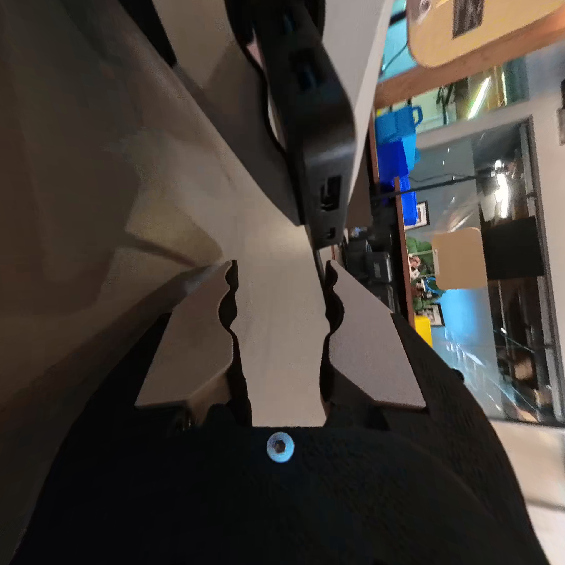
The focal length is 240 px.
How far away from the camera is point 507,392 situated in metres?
3.04

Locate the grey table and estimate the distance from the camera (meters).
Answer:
(189, 171), 0.136 meters

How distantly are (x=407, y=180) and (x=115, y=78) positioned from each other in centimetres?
197.3

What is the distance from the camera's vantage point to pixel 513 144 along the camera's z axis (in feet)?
9.80

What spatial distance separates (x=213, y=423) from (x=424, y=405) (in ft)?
0.18

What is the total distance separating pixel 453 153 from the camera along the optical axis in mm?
3241

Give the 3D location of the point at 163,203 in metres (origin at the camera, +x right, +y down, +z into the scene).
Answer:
(-0.060, -0.040, 0.119)

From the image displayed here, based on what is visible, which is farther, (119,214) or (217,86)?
(119,214)

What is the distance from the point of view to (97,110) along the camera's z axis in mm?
95

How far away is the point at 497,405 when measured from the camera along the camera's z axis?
10.082 feet

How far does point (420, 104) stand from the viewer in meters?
3.46

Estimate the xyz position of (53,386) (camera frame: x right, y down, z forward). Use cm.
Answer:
(-7.3, 3.3, 7.6)

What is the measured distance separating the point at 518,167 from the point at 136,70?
4.38 m

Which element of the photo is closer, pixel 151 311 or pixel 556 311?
pixel 151 311

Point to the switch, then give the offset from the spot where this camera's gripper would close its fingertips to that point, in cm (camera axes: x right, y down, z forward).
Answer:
(318,131), offset (0.8, -1.9, -10.2)

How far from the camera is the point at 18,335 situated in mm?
70

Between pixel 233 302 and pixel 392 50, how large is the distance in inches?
201.59

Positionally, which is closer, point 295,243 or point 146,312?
point 146,312

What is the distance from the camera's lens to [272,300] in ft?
0.69
